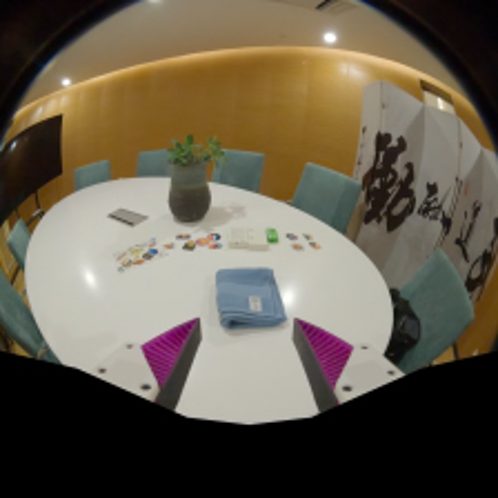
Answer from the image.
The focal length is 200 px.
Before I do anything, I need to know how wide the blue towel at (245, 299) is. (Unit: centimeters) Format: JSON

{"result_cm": 17}

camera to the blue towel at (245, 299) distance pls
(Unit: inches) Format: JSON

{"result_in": 19}

